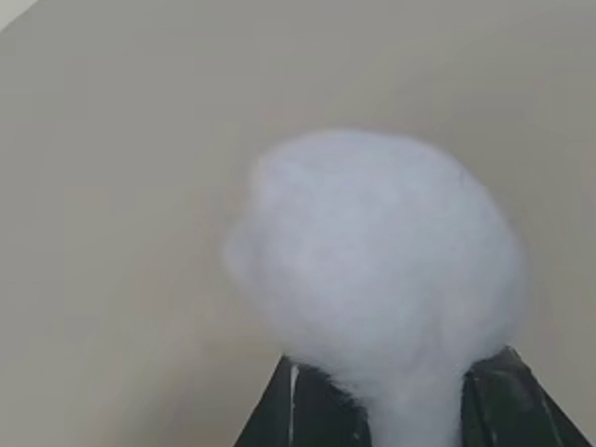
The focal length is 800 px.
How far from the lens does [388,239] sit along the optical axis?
3.22 inches

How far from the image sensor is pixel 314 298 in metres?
0.079

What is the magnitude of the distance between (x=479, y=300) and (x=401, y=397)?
0.014 meters

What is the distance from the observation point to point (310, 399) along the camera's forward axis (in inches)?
2.88

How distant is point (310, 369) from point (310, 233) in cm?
1.4

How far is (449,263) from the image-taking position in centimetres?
8.2

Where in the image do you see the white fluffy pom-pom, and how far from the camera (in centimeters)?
(382, 249), 8.1 centimeters

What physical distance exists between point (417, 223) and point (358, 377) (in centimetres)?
1.8

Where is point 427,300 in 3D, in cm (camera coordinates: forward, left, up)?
(8.0, -1.3, -0.8)

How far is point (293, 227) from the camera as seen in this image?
83mm

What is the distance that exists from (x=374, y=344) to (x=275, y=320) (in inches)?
0.42

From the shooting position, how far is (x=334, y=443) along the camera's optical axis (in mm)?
68

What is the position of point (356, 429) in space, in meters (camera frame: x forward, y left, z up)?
(0.070, -0.005, -0.019)

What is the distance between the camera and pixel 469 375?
0.077 m

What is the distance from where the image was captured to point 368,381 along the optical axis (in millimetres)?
76
